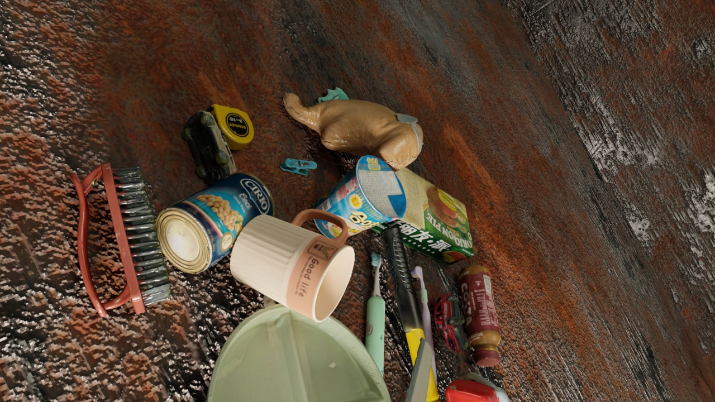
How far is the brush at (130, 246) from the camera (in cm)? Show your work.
Edges: (102, 163), (137, 314)
Actual span parallel to the image plane ~ 14.3 cm
Span in the image = sqrt((137 - 102)**2 + (314 - 163)**2) = 155 px
Focal length ~ 510 px
Distance from the camera = focal length * actual span / span in the image = 510 * 14.3 / 155 = 47.1 cm
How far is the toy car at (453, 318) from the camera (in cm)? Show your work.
Edges: (442, 294), (459, 351)
Actual span parallel to the image plane ~ 9.4 cm
Span in the image = sqrt((459 - 442)**2 + (351 - 294)**2) = 59 px
Distance from the camera = focal length * actual span / span in the image = 510 * 9.4 / 59 = 81.3 cm
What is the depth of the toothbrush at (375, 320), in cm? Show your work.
Edges: (376, 253), (376, 365)
Actual span parallel to the image plane ~ 15.6 cm
Span in the image = 365 - 253 = 112 px
Distance from the camera = focal length * actual span / span in the image = 510 * 15.6 / 112 = 71.0 cm
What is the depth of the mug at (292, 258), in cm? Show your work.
Edges: (241, 229), (348, 283)
Actual span parallel to the image plane ~ 12.8 cm
Span in the image = sqrt((348 - 241)**2 + (283 - 229)**2) = 120 px
Distance from the camera = focal length * actual span / span in the image = 510 * 12.8 / 120 = 54.4 cm
